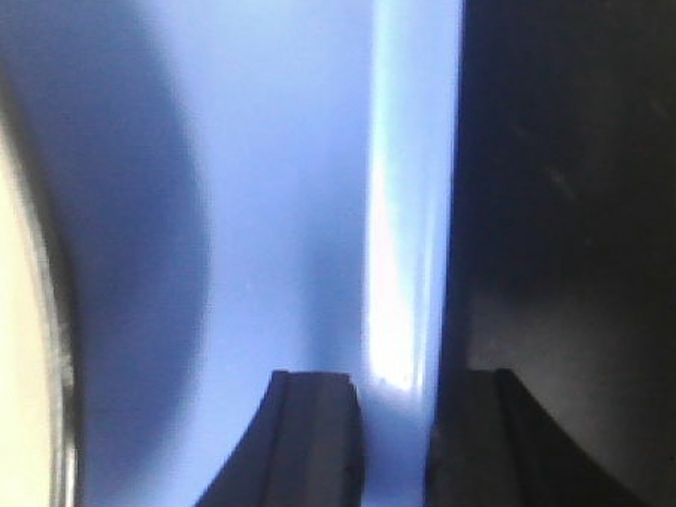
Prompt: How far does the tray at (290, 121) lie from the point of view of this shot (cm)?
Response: 13.5

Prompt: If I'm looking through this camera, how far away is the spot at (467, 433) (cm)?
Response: 8.9

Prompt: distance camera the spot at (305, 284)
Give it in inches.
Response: 5.5

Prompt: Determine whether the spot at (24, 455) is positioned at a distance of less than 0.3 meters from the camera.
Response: yes

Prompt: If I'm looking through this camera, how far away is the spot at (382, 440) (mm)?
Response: 100

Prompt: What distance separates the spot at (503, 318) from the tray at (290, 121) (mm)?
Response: 54

